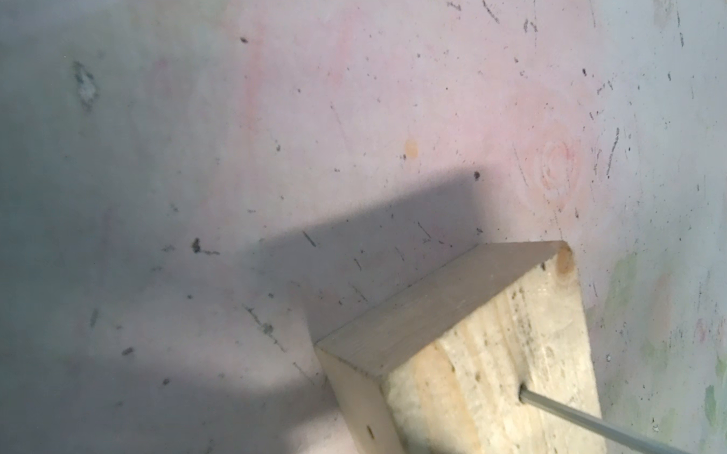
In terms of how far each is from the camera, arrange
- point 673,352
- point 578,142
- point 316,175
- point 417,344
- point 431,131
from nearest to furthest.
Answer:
point 417,344 < point 316,175 < point 431,131 < point 578,142 < point 673,352

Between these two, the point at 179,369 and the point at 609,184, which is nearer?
the point at 179,369

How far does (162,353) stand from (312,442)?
0.155ft

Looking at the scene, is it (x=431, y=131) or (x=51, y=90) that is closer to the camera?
(x=51, y=90)

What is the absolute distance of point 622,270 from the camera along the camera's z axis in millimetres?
201

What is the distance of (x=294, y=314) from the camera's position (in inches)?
4.14

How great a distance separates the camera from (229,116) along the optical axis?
0.334ft

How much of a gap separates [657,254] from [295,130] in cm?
25.4

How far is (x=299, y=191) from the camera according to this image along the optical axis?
0.109 metres

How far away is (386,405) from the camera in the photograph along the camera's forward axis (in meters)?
0.075

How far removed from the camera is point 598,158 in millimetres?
188

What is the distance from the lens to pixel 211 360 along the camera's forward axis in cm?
9.5

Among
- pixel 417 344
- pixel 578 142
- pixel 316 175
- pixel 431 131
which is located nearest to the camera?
pixel 417 344

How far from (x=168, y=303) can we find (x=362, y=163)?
64 mm

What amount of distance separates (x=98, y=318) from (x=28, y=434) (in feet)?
0.081

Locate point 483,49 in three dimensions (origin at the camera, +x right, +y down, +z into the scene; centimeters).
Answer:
(4.8, -6.3, 14.7)

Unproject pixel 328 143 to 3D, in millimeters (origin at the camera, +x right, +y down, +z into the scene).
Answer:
(-9, -22, 114)

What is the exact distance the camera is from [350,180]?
0.381 ft

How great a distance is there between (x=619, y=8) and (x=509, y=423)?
22.0cm

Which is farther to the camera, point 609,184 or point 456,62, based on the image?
point 609,184

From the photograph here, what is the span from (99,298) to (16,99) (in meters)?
0.038

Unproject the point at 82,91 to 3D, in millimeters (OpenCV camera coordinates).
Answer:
(-57, -25, 89)

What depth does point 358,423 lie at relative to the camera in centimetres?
9.7
